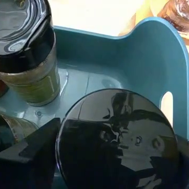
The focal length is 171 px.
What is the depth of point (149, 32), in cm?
12.4
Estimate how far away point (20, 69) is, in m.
0.085
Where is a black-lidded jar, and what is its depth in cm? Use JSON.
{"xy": [116, 139], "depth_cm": 6.0}
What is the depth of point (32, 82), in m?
0.105
